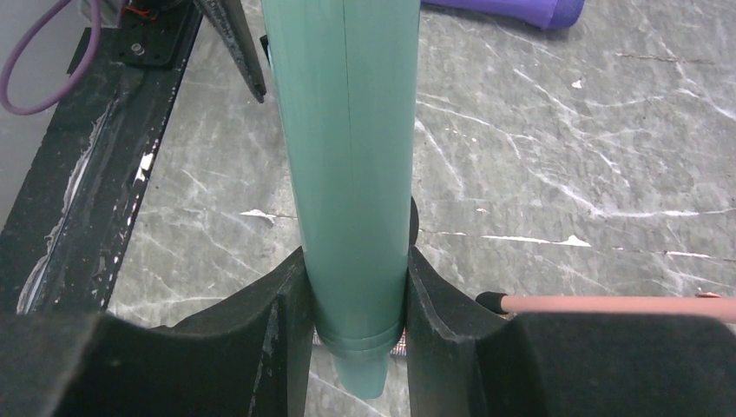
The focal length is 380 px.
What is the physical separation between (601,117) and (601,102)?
0.065 feet

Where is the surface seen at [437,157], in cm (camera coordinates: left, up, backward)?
(-6.2, 4.9, -37.9)

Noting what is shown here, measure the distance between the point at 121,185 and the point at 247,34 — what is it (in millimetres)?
282

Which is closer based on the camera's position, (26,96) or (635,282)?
(635,282)

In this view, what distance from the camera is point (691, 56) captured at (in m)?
0.417

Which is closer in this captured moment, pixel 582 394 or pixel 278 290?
pixel 582 394

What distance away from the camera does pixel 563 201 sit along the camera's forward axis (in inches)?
14.24

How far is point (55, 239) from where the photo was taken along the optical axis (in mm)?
350

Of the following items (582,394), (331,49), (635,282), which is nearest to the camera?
(582,394)

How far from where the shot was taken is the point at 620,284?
0.335 metres

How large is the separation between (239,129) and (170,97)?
3.53 inches

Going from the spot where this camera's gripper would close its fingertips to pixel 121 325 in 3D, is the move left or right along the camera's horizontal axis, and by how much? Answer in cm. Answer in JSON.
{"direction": "left", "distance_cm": 2.1}

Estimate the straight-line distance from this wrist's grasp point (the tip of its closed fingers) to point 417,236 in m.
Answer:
0.208

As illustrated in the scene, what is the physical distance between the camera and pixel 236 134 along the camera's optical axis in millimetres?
391

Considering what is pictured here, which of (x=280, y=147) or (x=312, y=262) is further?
(x=280, y=147)

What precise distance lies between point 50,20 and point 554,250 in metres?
0.612

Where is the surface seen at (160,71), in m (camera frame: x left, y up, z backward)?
(0.240, 0.151, -0.417)

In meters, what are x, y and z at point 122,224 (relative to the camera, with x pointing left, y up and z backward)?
(0.242, -0.017, -0.358)

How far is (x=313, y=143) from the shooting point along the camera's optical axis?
0.268ft

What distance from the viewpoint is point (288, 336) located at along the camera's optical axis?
0.312 ft

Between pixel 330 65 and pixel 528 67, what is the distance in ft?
1.335

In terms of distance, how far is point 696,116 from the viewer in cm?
39.2

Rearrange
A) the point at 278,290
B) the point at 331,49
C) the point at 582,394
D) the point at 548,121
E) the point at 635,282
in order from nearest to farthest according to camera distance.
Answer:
1. the point at 582,394
2. the point at 331,49
3. the point at 278,290
4. the point at 635,282
5. the point at 548,121

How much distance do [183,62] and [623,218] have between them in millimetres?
489

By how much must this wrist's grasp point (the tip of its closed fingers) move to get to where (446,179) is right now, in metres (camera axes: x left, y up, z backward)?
(-0.076, 0.046, -0.222)

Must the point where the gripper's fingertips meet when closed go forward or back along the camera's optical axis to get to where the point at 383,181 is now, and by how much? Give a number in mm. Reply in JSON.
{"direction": "back", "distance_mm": 60}

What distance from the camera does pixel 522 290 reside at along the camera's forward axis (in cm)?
33.4
